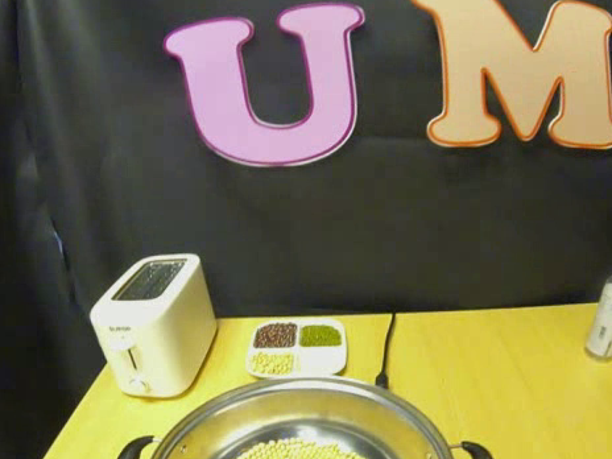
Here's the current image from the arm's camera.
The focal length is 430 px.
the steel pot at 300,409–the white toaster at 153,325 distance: 235 millimeters.
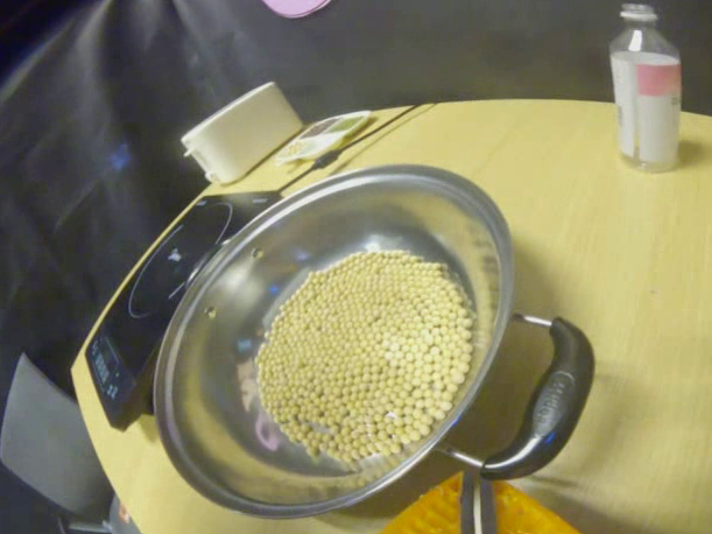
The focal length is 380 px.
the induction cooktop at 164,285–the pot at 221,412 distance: 203 millimeters.
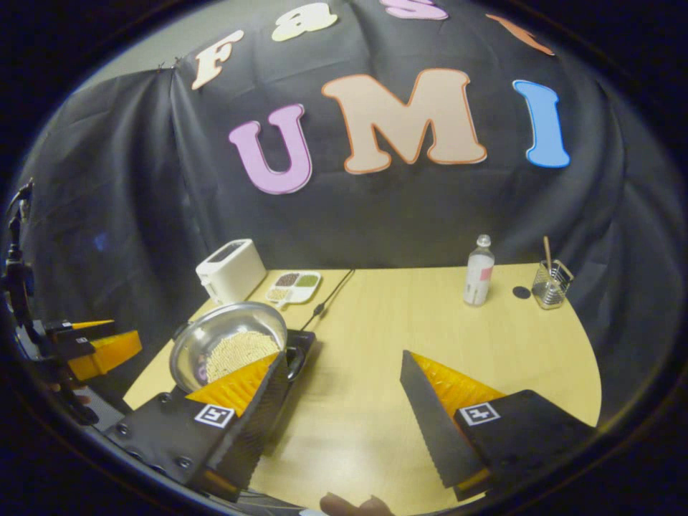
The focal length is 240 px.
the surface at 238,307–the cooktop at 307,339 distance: 171 millimeters.
